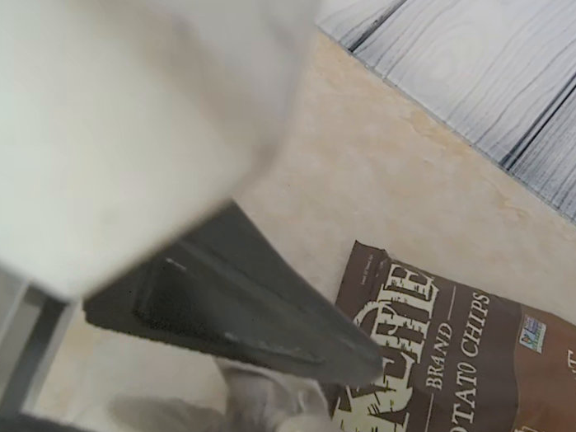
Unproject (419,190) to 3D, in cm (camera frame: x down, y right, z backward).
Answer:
(-2.1, 12.0, -50.2)

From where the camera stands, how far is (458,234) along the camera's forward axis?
483mm

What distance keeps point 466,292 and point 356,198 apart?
4.86 inches

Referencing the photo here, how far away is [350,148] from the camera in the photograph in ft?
1.71

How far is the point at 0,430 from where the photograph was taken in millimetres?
76

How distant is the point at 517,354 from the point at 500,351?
11 mm

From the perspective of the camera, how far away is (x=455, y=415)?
361 mm

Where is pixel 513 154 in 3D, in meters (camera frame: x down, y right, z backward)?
(-0.054, 0.213, -0.517)

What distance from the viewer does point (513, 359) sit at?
0.39 meters

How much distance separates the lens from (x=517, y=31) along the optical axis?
1.733ft

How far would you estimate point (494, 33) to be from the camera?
20.96 inches

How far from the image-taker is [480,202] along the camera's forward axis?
1.653ft

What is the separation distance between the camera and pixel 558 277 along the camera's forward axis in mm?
469

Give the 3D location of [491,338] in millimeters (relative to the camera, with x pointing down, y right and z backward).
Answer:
(81, 146, -398)
